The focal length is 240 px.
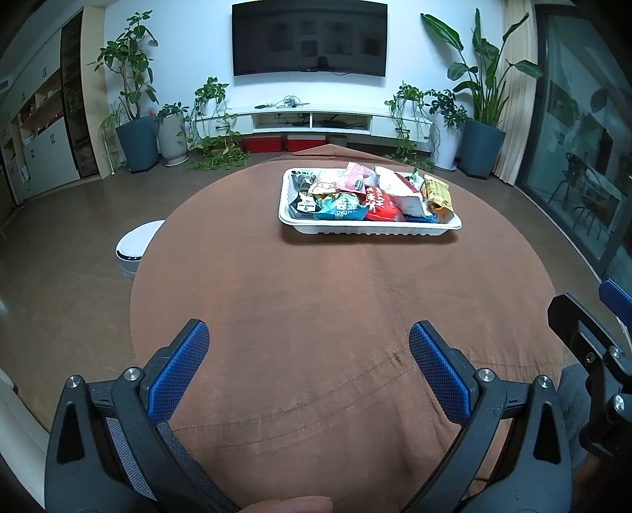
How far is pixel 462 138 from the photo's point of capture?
1801 millimetres

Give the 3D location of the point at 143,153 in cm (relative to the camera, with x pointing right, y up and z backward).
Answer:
(-160.9, 99.3, -181.5)

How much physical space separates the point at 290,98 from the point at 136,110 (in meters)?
1.578

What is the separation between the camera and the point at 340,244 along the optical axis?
29.7 cm

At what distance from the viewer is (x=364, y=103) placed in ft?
6.245

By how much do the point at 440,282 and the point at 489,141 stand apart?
231.1cm

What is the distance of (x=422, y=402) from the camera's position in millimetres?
151

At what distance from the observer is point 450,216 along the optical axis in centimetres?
29.9

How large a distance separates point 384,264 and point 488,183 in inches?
96.85

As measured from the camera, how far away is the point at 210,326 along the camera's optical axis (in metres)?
0.209

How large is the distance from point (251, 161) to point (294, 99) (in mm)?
685

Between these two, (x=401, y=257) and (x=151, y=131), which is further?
(x=151, y=131)

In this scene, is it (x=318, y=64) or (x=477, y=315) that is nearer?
(x=477, y=315)

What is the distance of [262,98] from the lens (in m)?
1.869

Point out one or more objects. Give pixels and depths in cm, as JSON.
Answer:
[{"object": "brown cloth", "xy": [316, 296], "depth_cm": 23.7}, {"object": "assorted snack packets", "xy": [368, 195], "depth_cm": 31.8}, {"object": "white tray", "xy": [369, 230], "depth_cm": 30.7}]

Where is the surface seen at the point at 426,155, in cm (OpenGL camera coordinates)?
(114.0, 96.7, -201.4)

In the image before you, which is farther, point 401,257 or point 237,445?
point 401,257

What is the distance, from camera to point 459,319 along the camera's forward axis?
0.207m
